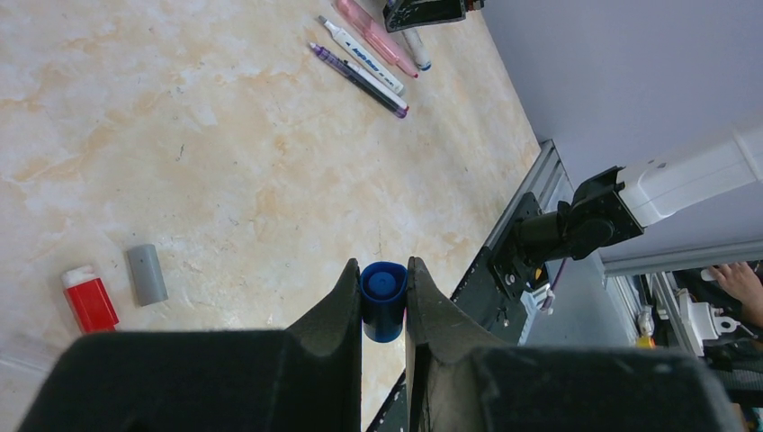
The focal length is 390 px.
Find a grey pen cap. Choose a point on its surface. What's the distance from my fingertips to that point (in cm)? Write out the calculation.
Where the fingertips would meet: at (387, 266), depth ≈ 14.9 cm
Grey pen cap: at (141, 256), depth ≈ 19.6 cm
Ahead = object depth - fingertip depth = 19.6 - 14.9 = 4.7 cm
Right of the fingertips ≈ -12.5 cm
Down from the fingertips ≈ 0.1 cm
Distance = √(ahead² + right² + down²) = √(4.7² + (-12.5)² + 0.1²) = 13.4 cm
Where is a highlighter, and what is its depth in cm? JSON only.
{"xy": [372, 35], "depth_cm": 38.8}
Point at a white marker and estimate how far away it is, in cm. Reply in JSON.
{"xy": [340, 36], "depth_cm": 35.5}
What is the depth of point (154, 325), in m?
0.20
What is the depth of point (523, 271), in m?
0.50
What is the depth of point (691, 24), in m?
0.57
